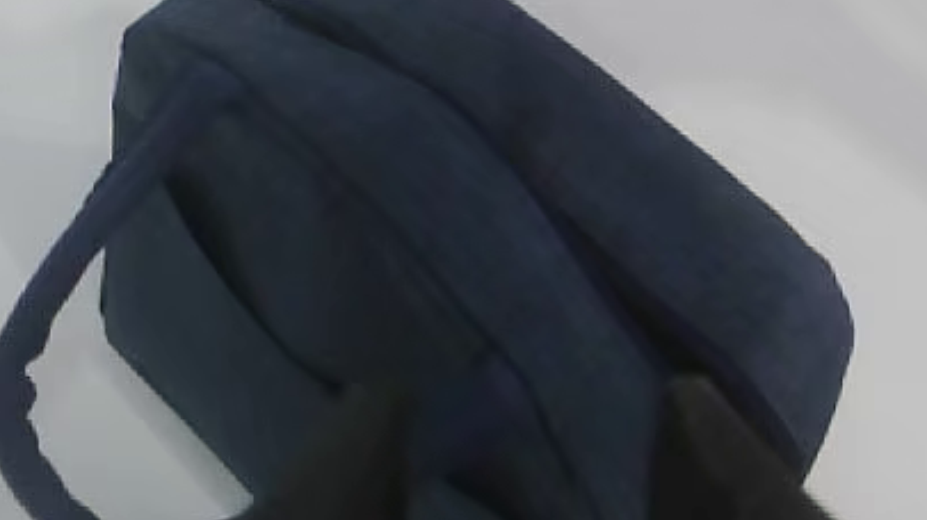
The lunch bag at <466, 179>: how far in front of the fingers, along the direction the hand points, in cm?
16.8cm
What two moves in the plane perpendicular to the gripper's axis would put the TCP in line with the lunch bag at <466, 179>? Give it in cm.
1.5cm left, then 3.1cm down
